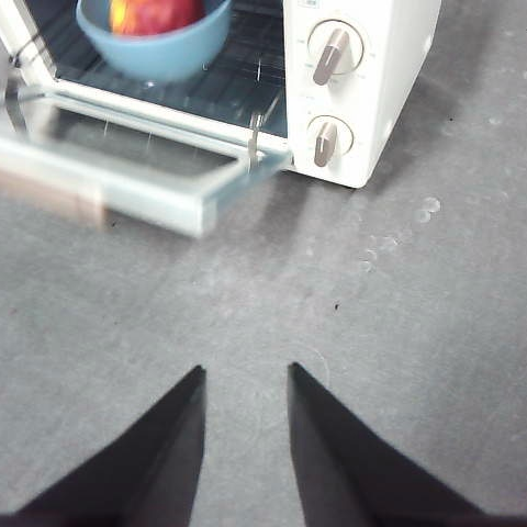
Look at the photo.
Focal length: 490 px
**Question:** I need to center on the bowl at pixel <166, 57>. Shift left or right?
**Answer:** left

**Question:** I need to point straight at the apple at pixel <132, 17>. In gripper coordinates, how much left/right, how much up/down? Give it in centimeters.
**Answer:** 8.8 cm to the left, 11.0 cm up

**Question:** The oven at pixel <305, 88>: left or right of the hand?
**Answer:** right

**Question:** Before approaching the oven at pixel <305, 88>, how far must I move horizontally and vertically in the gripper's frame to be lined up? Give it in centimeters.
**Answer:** 4.3 cm to the right, 6.0 cm up

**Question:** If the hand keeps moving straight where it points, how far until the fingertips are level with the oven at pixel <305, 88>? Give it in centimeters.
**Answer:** ~26.9 cm

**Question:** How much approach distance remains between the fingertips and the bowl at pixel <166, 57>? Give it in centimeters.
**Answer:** ~32.6 cm

